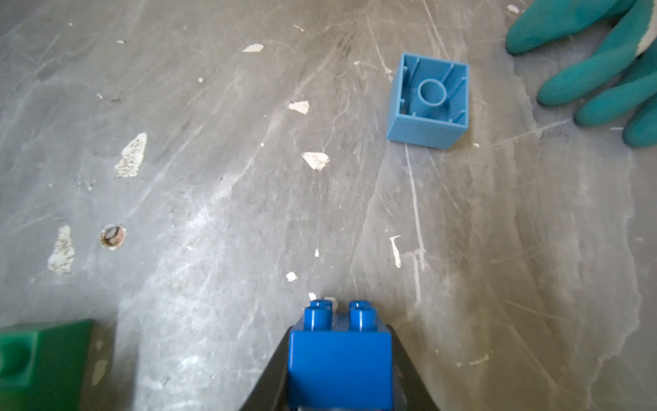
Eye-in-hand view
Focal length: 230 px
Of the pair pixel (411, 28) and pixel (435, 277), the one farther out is pixel (411, 28).
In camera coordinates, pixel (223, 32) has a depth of 0.14 m.
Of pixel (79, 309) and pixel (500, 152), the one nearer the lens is pixel (79, 309).
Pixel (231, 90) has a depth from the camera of 0.13 m.
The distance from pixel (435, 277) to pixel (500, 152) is 0.07 m.
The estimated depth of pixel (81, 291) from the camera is 0.10 m.
